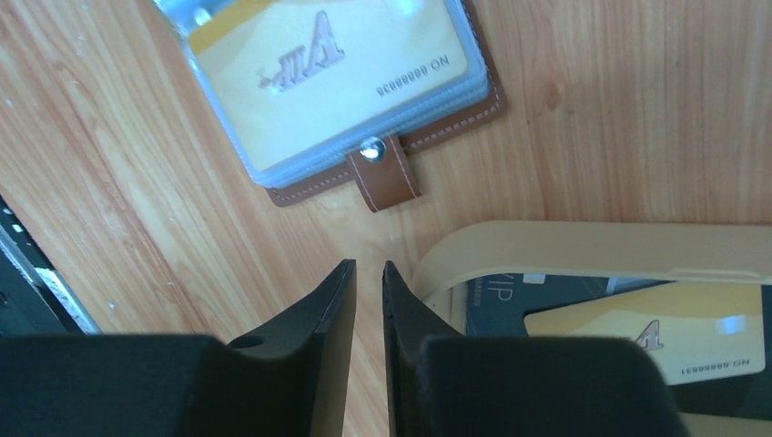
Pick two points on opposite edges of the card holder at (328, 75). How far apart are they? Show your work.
True size ≈ 10.7 cm
Edges: (212, 106), (504, 106)
Size in pixels = 504 - 212 = 292 px
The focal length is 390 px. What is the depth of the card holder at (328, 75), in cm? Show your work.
Depth = focal length × true size / size in pixels = 390 × 10.7 / 292 = 14.3 cm
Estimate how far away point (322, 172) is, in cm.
15.9
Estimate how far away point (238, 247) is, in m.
0.19
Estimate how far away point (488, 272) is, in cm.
12.9
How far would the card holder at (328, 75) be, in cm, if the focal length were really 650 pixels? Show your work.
Depth = focal length × true size / size in pixels = 650 × 10.7 / 292 = 23.8 cm
